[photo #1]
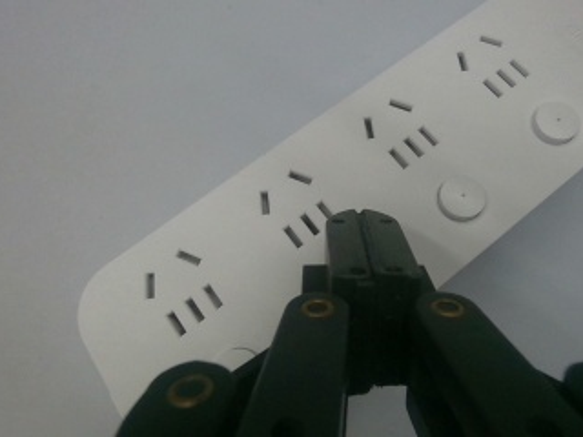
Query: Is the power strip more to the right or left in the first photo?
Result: Right.
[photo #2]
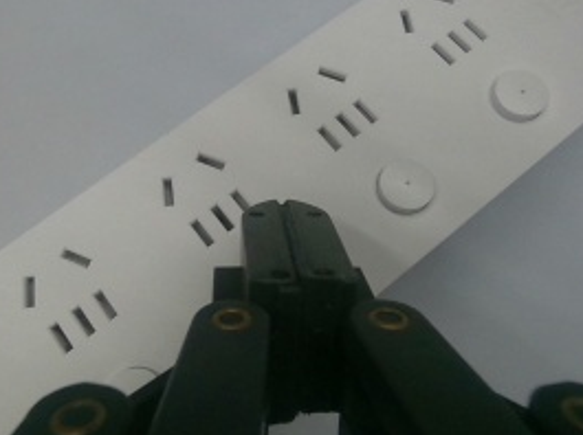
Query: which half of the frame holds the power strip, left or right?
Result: Right.
